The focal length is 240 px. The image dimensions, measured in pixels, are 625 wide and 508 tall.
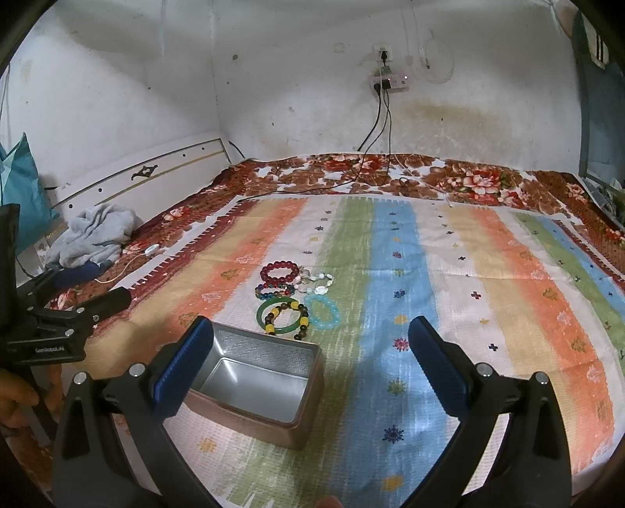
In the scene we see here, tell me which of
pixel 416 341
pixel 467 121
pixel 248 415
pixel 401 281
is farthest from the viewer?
pixel 467 121

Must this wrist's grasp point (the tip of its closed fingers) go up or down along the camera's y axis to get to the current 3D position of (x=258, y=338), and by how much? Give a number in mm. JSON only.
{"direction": "down", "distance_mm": 56}

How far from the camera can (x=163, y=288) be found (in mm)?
429

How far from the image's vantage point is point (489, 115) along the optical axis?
2.539 ft

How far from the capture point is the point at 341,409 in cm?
21.8

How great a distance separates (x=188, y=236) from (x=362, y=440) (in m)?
0.677

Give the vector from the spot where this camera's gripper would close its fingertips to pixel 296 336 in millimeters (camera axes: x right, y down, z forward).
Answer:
(-24, 78, 185)

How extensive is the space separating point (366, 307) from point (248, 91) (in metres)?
1.334

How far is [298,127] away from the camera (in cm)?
115.7

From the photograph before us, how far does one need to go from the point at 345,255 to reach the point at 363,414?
333 mm

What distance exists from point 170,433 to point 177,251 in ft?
1.614

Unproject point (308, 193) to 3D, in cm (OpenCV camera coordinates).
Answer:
(-1.8, -22.0, 87.7)

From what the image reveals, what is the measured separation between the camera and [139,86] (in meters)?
0.685

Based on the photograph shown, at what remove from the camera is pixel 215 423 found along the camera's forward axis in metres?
0.203

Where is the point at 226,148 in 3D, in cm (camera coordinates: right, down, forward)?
(-52.0, -63.0, 129.0)

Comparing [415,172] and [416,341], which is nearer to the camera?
[416,341]

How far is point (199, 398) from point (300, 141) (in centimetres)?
126.2

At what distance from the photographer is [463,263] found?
41.9cm

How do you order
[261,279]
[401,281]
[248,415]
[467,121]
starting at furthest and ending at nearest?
[467,121] > [261,279] > [401,281] > [248,415]

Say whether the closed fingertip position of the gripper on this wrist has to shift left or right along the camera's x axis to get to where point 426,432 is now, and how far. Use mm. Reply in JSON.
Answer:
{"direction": "right", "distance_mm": 116}

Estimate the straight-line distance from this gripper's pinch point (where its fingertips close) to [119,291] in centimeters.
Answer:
14.9

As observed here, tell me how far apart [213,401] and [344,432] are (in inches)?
5.24

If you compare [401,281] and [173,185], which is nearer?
[401,281]

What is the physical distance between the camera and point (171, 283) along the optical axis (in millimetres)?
447

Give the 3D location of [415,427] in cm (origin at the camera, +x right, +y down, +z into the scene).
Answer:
(10.7, 18.2, 18.4)

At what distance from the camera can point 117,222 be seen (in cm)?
57.2

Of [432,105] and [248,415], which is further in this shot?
[432,105]
